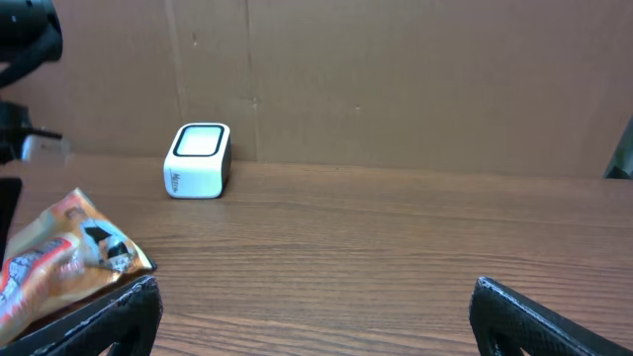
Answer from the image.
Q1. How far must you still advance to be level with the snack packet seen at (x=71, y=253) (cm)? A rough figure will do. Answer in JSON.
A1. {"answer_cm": 17}

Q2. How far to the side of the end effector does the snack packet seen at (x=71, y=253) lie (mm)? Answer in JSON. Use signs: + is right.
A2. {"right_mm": -234}

